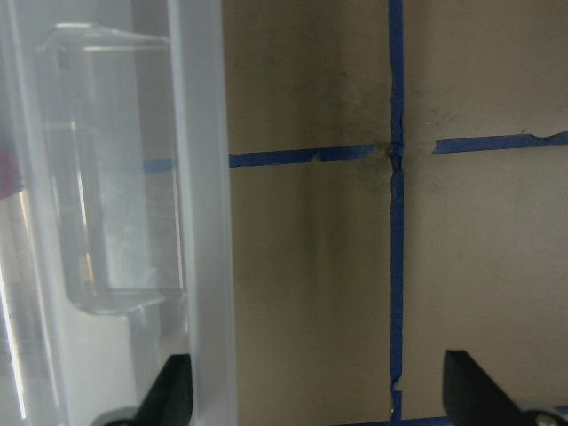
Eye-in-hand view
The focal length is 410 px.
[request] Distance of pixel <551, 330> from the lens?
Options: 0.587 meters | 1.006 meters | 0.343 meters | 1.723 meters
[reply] 0.343 meters
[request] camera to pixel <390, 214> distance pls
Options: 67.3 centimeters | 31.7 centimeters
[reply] 31.7 centimeters
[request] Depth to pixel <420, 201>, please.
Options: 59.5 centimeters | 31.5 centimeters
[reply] 31.5 centimeters
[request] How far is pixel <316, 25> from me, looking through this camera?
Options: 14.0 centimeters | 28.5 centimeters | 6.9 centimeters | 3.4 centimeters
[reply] 28.5 centimeters
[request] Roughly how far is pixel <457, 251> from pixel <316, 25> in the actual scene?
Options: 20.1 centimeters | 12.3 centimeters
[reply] 20.1 centimeters
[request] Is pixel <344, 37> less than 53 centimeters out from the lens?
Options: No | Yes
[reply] Yes
